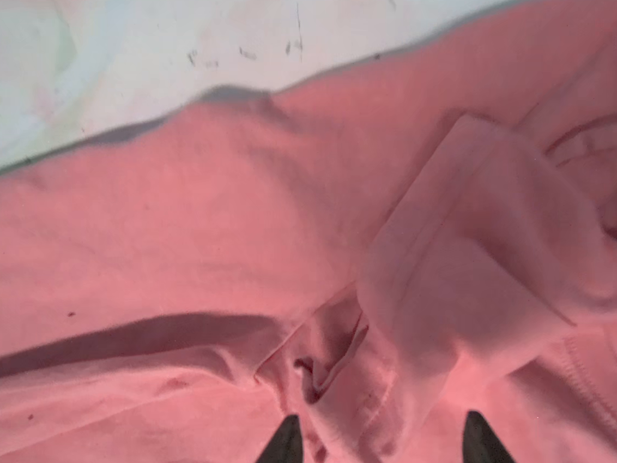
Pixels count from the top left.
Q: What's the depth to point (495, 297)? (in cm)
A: 14.3 centimeters.
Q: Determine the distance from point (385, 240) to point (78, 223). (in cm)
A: 16.5 centimeters.
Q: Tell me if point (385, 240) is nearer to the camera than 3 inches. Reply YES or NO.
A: NO.
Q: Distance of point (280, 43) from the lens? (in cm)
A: 19.7 centimeters.
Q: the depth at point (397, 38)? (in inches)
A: 7.1 inches.
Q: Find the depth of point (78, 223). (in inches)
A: 8.7 inches.
